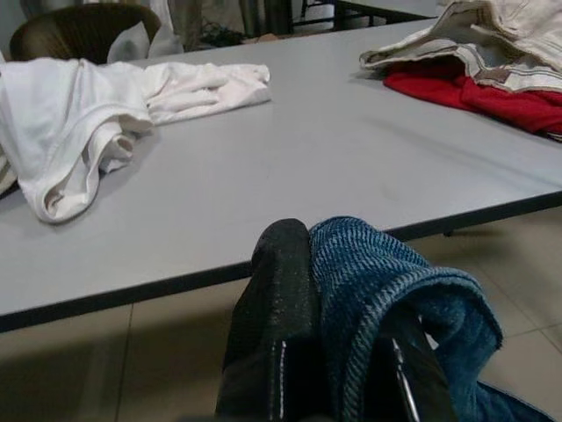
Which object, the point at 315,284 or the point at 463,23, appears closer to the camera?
the point at 315,284

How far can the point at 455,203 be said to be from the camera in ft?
0.898

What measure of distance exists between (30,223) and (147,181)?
10.0cm

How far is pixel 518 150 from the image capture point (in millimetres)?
330

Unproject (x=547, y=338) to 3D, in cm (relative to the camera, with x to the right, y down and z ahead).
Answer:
(67.0, 32.1, 92.3)

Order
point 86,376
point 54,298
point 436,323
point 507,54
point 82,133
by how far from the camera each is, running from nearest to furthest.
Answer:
point 436,323 → point 54,298 → point 82,133 → point 507,54 → point 86,376

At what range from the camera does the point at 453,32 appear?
0.472m

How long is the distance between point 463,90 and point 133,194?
0.385 metres

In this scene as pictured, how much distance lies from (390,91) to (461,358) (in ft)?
1.522

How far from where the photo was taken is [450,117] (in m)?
0.400

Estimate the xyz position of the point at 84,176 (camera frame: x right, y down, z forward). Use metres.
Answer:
(-0.182, -0.033, 0.320)

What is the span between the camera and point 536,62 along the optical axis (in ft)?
1.371

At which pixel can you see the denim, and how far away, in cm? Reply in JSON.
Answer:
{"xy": [387, 280], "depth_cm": 6.0}

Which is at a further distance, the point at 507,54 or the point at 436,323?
the point at 507,54

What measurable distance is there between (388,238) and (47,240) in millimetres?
287

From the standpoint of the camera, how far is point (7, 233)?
0.941 feet

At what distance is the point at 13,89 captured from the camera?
31.6 cm

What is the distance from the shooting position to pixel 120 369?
37.65 inches
